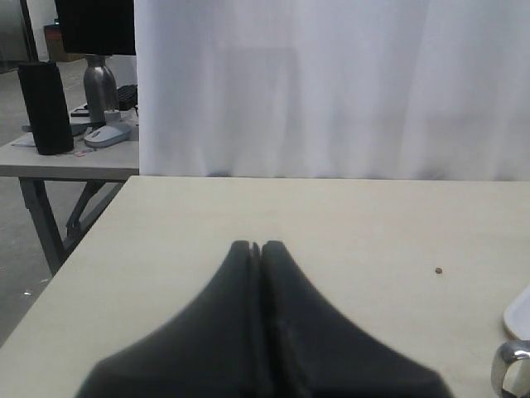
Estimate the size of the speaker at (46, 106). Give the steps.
Physical span: about 18.9 cm
Edges: (36, 62), (57, 153)
Apparent span = sqrt((57 - 36)^2 + (153 - 62)^2) = 93 px
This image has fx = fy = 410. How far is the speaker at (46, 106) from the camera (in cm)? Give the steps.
Distance = focal length * physical span / apparent span = 410 * 18.9 / 93 = 83.3 cm
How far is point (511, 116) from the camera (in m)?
0.653
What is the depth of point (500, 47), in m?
0.603
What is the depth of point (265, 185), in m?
0.688
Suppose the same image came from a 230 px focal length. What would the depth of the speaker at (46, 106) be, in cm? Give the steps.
Distance = focal length * physical span / apparent span = 230 * 18.9 / 93 = 46.7 cm
